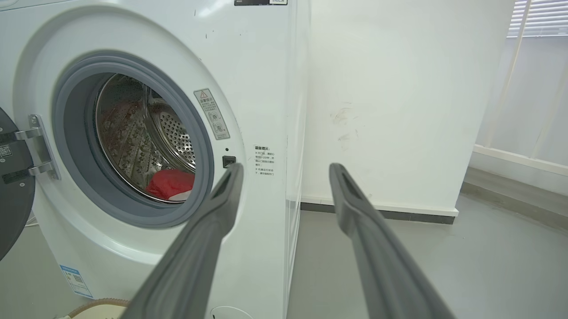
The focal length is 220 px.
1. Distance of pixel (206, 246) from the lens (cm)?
About 7.1 centimetres.
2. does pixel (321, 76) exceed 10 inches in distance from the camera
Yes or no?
Yes.
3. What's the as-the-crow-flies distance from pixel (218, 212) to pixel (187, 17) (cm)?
Roughly 30.7 centimetres in a straight line.
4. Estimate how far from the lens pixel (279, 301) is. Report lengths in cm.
Somewhere near 45.6 centimetres.
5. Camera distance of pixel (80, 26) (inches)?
It's about 13.0 inches away.
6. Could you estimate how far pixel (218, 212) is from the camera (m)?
Around 0.082 metres.
